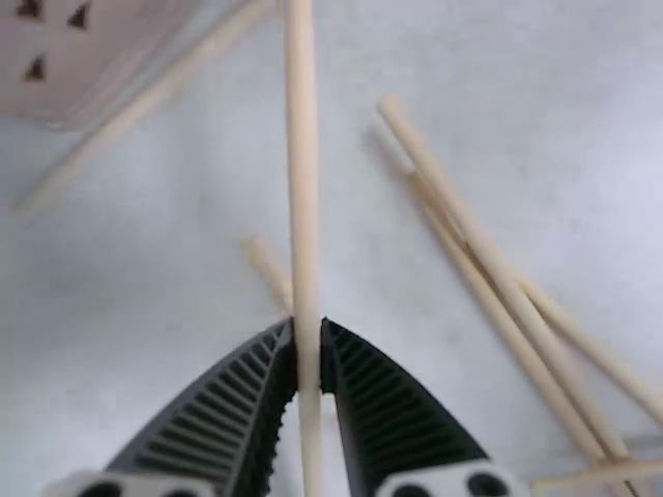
3D dist the surface at column 647, row 82 to the surface at column 323, row 383: 12.3 cm
the surface at column 323, row 383 range from camera: 12.0 cm
the surface at column 647, row 82 depth estimate: 13.2 cm
depth to the surface at column 525, row 272: 15.1 cm
the surface at column 7, row 302 → the surface at column 495, row 304 length: 16.3 cm
viewer distance to the surface at column 7, row 302: 15.8 cm
est. distance the surface at column 598, row 143 to the surface at column 525, row 272: 4.4 cm
